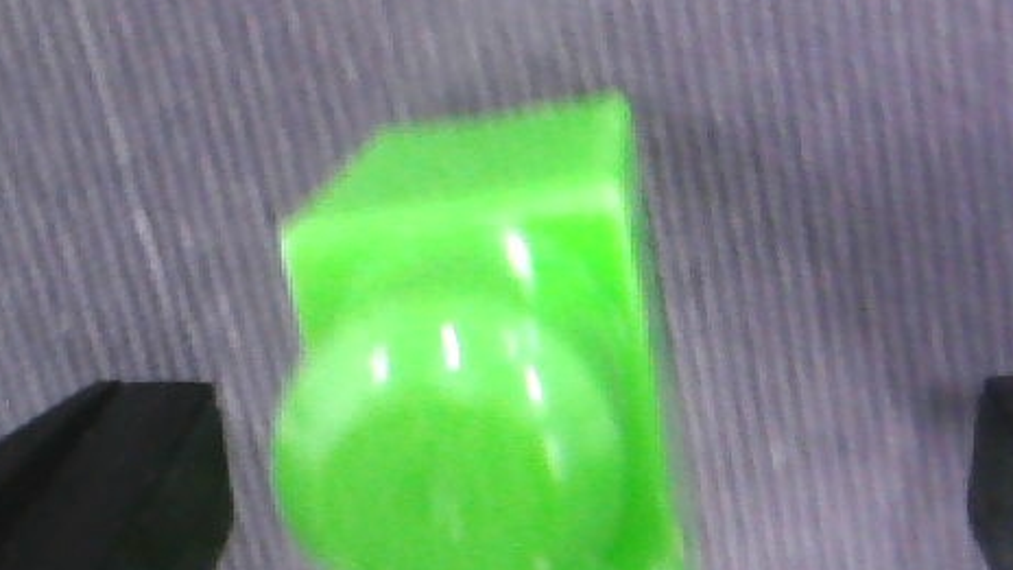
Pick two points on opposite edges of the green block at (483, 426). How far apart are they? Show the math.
Actual size ≈ 3.0 cm
Opposite edges: (274, 454), (657, 403)
Size in pixels = √((657 - 274)² + (454 - 403)²) = 386 px
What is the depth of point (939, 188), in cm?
11.6
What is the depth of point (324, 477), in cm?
7.4
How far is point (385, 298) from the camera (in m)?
0.077
